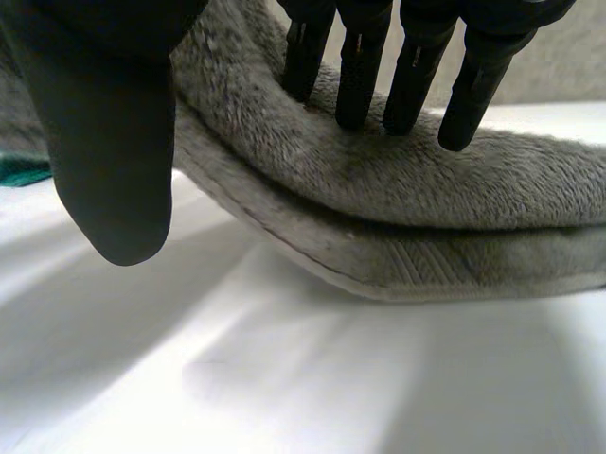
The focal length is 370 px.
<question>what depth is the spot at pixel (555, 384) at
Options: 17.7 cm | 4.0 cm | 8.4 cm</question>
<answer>17.7 cm</answer>
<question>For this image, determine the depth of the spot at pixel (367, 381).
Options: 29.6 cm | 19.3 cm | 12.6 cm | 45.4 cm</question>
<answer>19.3 cm</answer>
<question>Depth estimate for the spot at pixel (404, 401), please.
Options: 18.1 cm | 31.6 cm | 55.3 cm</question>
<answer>18.1 cm</answer>
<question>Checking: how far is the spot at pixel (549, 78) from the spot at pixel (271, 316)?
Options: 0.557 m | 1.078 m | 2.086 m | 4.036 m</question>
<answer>0.557 m</answer>
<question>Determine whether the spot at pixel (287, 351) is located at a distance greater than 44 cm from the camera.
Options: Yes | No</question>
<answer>No</answer>
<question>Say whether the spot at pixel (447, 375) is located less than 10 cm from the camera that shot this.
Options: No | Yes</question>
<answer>No</answer>
